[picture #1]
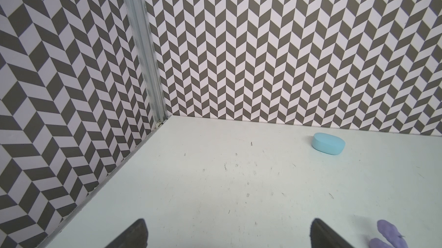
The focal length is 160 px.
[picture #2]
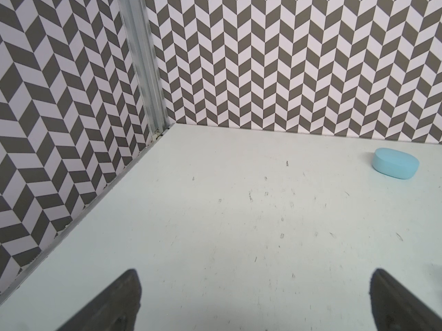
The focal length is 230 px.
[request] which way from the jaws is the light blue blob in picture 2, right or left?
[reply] right
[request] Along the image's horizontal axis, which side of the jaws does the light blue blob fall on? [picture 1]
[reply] right
